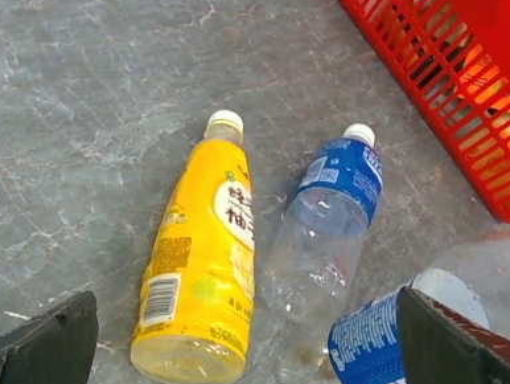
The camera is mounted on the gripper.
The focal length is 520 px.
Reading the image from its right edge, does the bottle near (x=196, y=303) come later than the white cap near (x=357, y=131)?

yes

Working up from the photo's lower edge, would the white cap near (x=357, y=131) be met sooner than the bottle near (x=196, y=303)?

no

